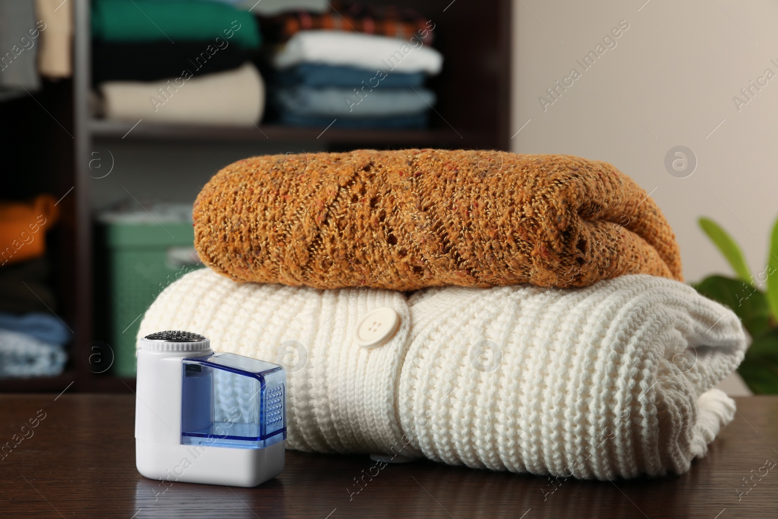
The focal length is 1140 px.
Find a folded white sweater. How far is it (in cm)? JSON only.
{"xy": [484, 371], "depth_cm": 59.0}
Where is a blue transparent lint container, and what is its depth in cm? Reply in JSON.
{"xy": [233, 402], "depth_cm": 58.4}
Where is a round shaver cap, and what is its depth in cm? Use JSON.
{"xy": [175, 342], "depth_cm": 58.6}
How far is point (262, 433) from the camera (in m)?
0.577
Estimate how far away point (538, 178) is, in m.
0.572
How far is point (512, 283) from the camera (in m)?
0.603
